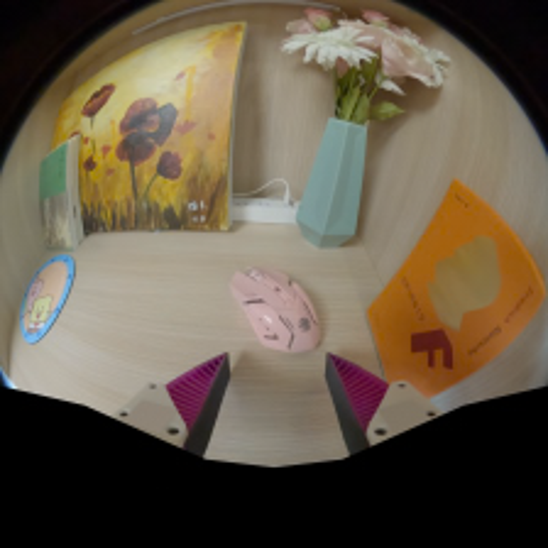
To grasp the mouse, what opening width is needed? 0.063 m
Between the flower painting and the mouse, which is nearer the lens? The mouse
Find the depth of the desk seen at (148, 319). 0.215 m
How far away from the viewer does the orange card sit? 0.121 m
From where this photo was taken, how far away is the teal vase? 0.244 m
